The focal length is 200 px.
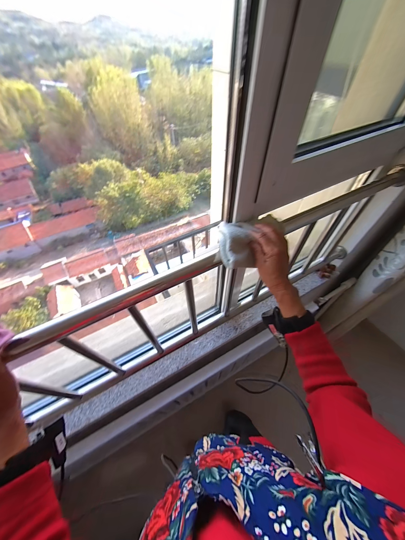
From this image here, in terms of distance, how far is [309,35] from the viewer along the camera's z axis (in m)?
0.24

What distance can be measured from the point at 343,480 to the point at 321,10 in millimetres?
511

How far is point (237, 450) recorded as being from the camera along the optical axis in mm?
294

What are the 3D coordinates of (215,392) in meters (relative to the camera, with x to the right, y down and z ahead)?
(0.099, 0.923, 1.489)

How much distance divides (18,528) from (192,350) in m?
0.55

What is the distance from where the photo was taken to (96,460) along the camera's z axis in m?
1.01

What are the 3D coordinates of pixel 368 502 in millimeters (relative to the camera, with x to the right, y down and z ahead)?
(142, 199, 169)

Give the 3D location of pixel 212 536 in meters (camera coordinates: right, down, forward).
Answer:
(0.010, 0.262, 0.194)

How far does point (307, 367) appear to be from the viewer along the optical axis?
1.264ft

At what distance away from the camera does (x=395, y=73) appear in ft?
1.84

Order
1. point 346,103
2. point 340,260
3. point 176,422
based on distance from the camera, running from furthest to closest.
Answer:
point 176,422 → point 340,260 → point 346,103

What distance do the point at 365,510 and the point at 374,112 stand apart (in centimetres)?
93.5

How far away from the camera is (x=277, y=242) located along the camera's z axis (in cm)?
40.5

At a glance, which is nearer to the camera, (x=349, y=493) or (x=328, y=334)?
(x=349, y=493)

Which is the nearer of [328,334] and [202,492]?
[202,492]

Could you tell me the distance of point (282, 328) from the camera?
40.2cm

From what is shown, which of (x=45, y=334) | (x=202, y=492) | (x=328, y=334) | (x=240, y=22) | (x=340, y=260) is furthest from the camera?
(x=328, y=334)

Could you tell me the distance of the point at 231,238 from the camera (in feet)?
1.28

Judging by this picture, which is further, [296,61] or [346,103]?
[346,103]

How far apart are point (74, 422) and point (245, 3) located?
100.9 centimetres

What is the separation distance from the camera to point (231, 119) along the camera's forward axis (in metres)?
0.32

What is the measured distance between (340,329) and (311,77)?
1.29 m

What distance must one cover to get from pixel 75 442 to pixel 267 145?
38.54 inches
